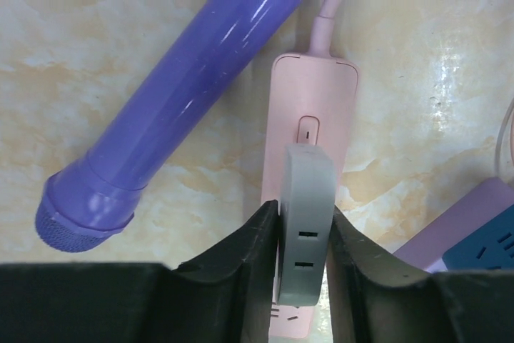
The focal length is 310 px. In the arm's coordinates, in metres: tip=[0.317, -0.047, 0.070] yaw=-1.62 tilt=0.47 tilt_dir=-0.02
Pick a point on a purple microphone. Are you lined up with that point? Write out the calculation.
Purple microphone: pixel (93, 191)
Spot straight below the gripper: (299, 211)
Gap right in the picture: about -0.111 m
Gap up in the picture: about 0.003 m
Picture right, in the arm's axes = (cos(yaw), sin(yaw)) = (cos(-1.62), sin(-1.62)) = (-0.049, -0.999)
Picture up, in the arm's axes = (-sin(yaw), cos(yaw)) = (0.999, -0.049)
Move = gap right * picture right + gap up * picture up = -0.111 * (-0.049, -0.999) + 0.003 * (0.999, -0.049) = (0.008, 0.111) m
New position = tip + move = (0.317, -0.047) + (0.008, 0.111) = (0.325, 0.064) m
Distance to move = sqrt(0.008^2 + 0.111^2) = 0.111 m
Lined up (within 0.02 m)? 0.111 >= 0.02, so no
